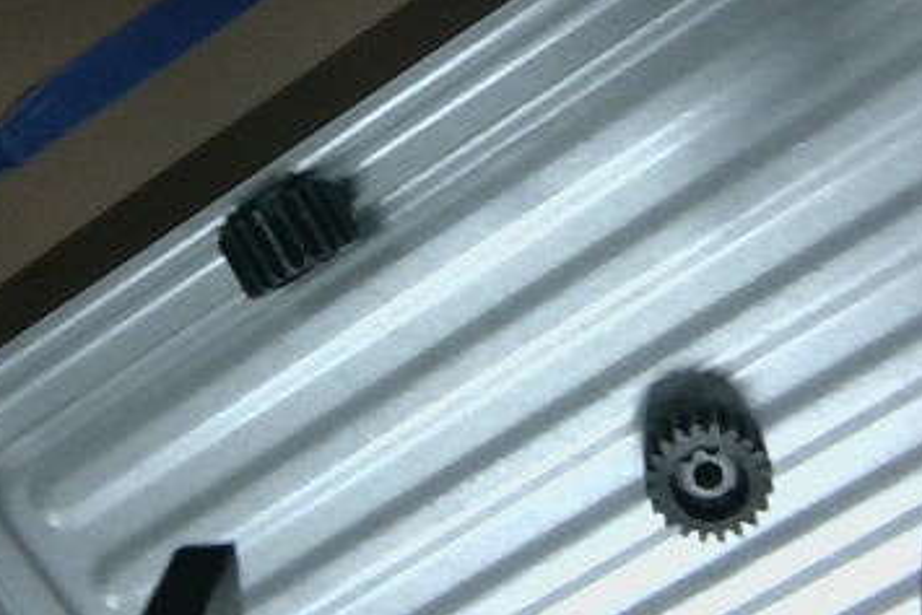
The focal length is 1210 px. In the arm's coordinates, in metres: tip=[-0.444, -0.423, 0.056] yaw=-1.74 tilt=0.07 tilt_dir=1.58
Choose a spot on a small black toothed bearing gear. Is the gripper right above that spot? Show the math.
Small black toothed bearing gear: at (707, 478)
Where the gripper would land: (575, 419)
Gap right in the picture ≈ 0.023 m
Gap up in the picture ≈ -0.009 m
Picture right, in the arm's axes = (cos(yaw), sin(yaw)) = (cos(-1.74), sin(-1.74)) = (-0.168, -0.986)
Picture up, in the arm's axes = (-sin(yaw), cos(yaw)) = (0.986, -0.168)
Move = gap right × picture right + gap up × picture up = 0.023 × (-0.168, -0.986) + (-0.009) × (0.986, -0.168) = (-0.013, -0.021) m
Goal = tip + move = (-0.444, -0.423) + (-0.013, -0.021) = (-0.457, -0.444) m
Length of the move = √((-0.013)² + (-0.021)²) = 0.025 m
Lined up (within 0.02 m)? 0.025 ≥ 0.02, so no
